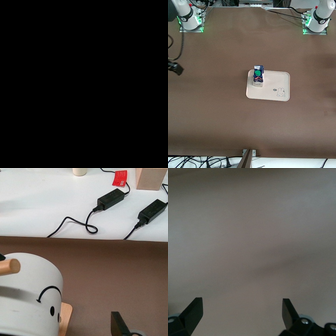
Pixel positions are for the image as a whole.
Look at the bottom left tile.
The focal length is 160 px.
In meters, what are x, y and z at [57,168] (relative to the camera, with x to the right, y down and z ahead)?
(-0.137, -0.430, 0.808)

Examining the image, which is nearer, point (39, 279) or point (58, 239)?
point (39, 279)

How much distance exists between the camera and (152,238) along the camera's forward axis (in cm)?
54.7

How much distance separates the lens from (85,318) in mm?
389

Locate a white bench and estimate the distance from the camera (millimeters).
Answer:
[47, 208], 640 millimeters

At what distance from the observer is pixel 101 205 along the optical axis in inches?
24.22

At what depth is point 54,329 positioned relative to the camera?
140 millimetres

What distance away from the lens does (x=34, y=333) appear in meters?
0.120

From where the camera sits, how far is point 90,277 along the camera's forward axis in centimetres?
45.3

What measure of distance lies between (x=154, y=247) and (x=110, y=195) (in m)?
0.270

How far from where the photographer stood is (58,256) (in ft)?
1.627

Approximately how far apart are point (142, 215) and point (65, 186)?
0.370m

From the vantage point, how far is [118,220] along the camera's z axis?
594 millimetres

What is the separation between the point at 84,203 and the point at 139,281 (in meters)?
0.384

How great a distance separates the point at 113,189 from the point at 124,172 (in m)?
0.130

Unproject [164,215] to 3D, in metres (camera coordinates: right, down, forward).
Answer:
(0.305, -0.137, 0.606)

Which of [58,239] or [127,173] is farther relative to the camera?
[127,173]

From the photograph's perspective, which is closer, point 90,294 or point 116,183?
point 90,294
